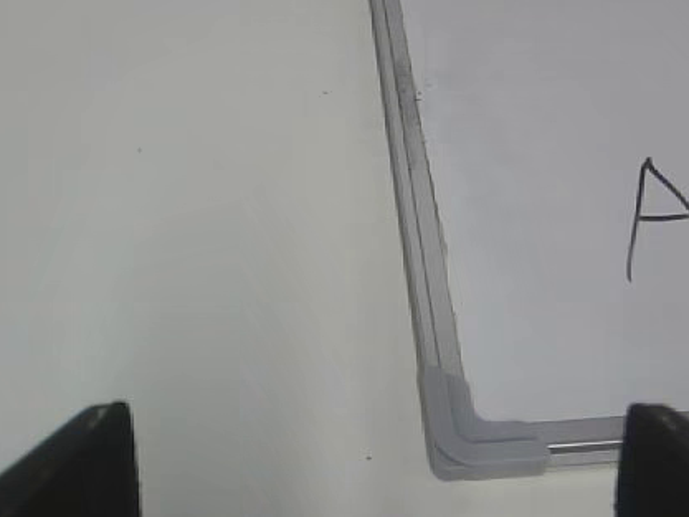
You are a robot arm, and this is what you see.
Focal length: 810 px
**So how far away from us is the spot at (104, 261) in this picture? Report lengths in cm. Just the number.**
42.5

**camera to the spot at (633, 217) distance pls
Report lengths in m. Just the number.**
0.418

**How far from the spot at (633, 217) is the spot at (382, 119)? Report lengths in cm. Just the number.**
15.2

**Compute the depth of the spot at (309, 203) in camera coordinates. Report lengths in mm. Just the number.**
442

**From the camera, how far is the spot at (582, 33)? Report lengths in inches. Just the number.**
19.9

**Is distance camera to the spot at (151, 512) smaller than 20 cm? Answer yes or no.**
no

